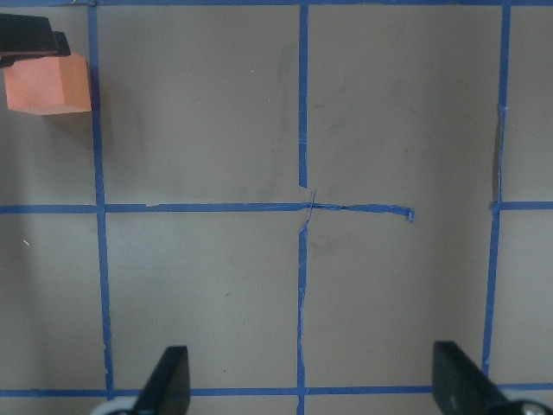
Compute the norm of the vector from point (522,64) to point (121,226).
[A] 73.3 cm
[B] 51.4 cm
[B]

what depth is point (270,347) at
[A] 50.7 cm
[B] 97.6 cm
[A]

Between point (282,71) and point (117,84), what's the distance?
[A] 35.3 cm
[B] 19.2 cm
[B]

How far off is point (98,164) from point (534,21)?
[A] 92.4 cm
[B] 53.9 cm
[B]

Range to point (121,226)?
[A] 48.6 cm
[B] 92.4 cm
[A]

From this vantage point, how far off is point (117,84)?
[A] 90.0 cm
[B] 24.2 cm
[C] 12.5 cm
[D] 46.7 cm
[D]

